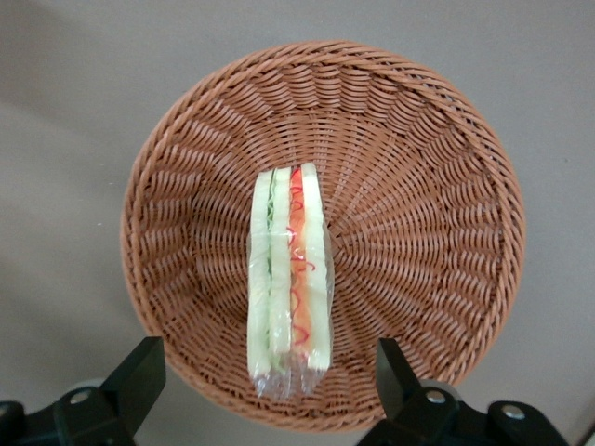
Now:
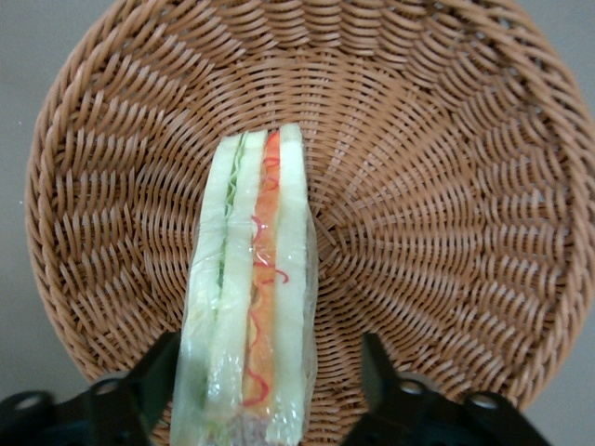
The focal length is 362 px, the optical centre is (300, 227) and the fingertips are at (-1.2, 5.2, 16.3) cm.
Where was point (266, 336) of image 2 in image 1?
[304, 303]
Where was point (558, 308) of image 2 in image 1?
[498, 284]
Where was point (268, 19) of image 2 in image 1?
[290, 92]
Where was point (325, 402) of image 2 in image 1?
[337, 370]
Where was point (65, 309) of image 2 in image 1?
[147, 301]
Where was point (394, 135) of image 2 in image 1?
[381, 167]
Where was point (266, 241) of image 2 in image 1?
[298, 243]
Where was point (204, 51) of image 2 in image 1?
[245, 113]
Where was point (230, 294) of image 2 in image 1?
[278, 277]
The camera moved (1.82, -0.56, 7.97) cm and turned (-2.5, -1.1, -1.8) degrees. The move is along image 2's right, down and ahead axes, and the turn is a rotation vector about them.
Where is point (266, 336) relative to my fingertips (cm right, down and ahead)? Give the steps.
Match in image 1: (304, 303)
Lens distortion: small
Corrected for the turn = (304, 303) rotated by (2.5, 1.1, 1.8) degrees = (309, 287)
Parallax in y = 287 - 336 = -49 px
Pixels from centre = 287 - 227 = 60 px
Depth = (focal length * move down - pixels from centre * move ahead) / parallax = (362 * (-0.56) - 60 * 7.97) / (-49) = (-202.72 - 478.2) / (-49) = -680.92 / (-49) = 13.9 cm
Right of the camera = (x - centre x) * depth / focal length = (266 - 300) * 13.9 / 362 = -1.3 cm
Down from the camera = (y - centre y) * depth / focal length = (336 - 227) * 13.9 / 362 = 4.2 cm
Offset = (right, down, depth) - fingertips = (-1.3, 4.2, 13.9) - (-1.2, 5.2, 16.3) = (-0.1, -1.0, -2.4) cm
If I closed now, would that point be between the fingertips? maybe
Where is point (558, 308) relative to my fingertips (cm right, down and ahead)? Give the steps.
Match in image 1: (498, 284)
Lens distortion: small
Corrected for the turn = (498, 284) rotated by (2.5, 1.1, 1.8) degrees = (504, 275)
Parallax in x = 504 - 558 = -54 px
Pixels from centre = 504 - 300 = 204 px
Depth = (focal length * move right - pixels from centre * move ahead) / parallax = (362 * 1.82 - 204 * 7.97) / (-54) = (658.84 - 1625.88) / (-54) = -967.04 / (-54) = 17.9 cm
Right of the camera ≈ 12.9 cm
Down from the camera ≈ 4.0 cm
Offset = (right, down, depth) - fingertips = (12.9, 4.0, 17.9) - (-1.2, 5.2, 16.3) = (14.1, -1.2, 1.6) cm
If I closed now, would that point be between the fingertips? no
